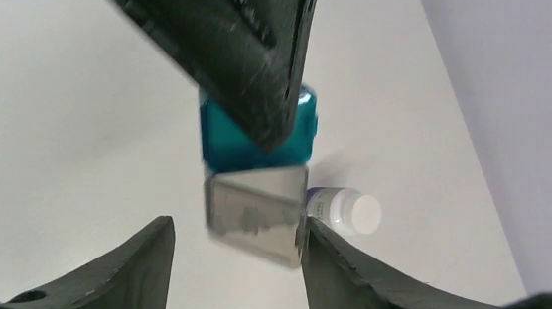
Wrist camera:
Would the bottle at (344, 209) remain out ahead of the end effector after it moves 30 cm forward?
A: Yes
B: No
B

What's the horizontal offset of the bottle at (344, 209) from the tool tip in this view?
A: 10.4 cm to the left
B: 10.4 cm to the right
B

